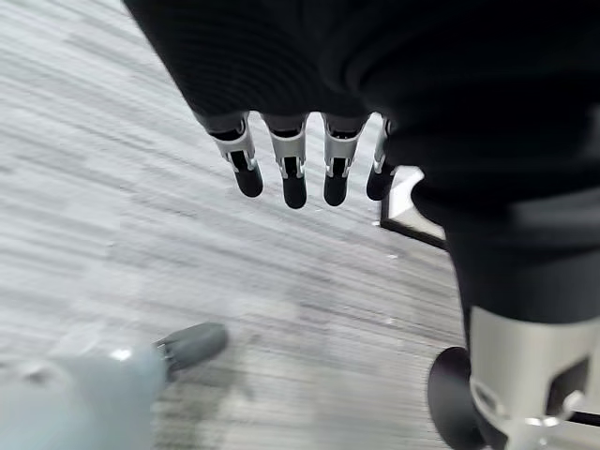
**Question:** Tell me which of pixel (207, 168) and pixel (428, 166) sits nearer to the lens. Reply in plain English.
**Answer:** Pixel (428, 166) is the nearer one.

**Question:** Tell me which of pixel (235, 284) and pixel (174, 344) sits nearer to the lens. Reply in plain English.
**Answer:** Pixel (174, 344) is the nearer one.

**Question:** Tell me which of pixel (562, 64) and pixel (490, 390) sits nearer to the lens. Reply in plain English.
**Answer:** Pixel (562, 64) is the nearer one.

**Question:** How far is pixel (268, 419) from me, looking through this camera? Reply in plain English.
**Answer:** Depth: 577 millimeters.

**Question:** How far would I have to move to get from pixel (490, 390) to pixel (562, 64) in a straight line? Reply in plain English.
**Answer:** roughly 72 millimeters

**Question:** distance pixel (268, 419) and pixel (207, 168)
Reply in plain English.
**Answer:** 550 millimeters or so.

